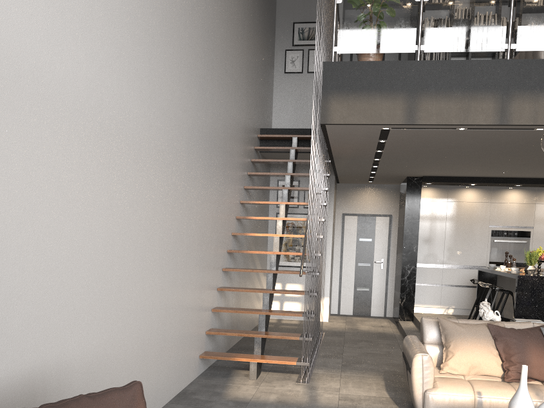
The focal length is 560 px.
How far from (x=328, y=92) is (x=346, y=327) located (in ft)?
16.3

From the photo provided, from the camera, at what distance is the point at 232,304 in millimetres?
7475

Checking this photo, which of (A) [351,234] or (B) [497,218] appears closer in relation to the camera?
(B) [497,218]

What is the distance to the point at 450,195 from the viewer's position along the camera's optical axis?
10.2 meters

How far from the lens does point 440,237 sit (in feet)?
33.3

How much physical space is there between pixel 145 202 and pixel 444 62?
3.23 metres

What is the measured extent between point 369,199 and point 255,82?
3795 millimetres

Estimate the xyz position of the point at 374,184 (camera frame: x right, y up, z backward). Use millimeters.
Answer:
(2036, 371, -11447)

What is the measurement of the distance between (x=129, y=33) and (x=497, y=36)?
11.7 feet

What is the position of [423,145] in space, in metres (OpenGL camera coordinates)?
(1.79, 0.67, -6.86)

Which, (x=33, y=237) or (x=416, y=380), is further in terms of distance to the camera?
(x=416, y=380)

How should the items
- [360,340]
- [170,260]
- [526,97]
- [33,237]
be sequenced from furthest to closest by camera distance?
1. [360,340]
2. [526,97]
3. [170,260]
4. [33,237]

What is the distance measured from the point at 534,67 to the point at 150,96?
358cm

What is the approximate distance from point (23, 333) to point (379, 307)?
933 cm

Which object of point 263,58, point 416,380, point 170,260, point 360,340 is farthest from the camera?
point 263,58

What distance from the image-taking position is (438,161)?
26.4 ft

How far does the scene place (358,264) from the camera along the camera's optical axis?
11.4 m

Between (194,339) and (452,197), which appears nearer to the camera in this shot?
(194,339)

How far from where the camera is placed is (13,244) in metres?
2.62

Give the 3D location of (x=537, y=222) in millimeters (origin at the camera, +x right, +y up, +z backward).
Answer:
(4627, -343, -9940)

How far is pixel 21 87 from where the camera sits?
2733 millimetres

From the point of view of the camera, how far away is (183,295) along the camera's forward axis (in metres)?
5.27

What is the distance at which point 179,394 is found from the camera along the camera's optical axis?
5.09 metres
